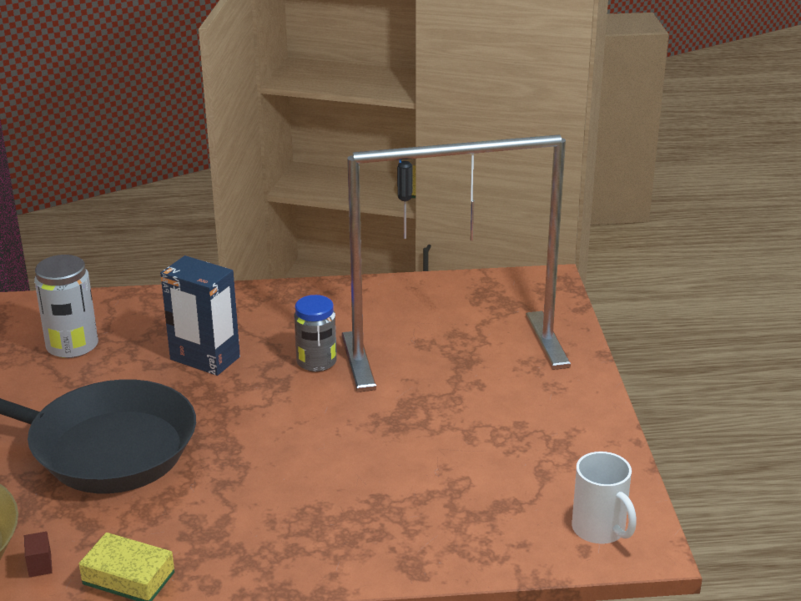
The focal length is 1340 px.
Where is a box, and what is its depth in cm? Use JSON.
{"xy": [200, 315], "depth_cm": 207.9}
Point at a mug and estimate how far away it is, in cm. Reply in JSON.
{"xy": [602, 498], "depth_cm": 174.8}
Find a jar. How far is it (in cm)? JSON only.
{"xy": [66, 305], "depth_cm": 211.5}
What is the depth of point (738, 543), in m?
3.00
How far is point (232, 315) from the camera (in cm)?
211.8
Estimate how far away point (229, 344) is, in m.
2.13
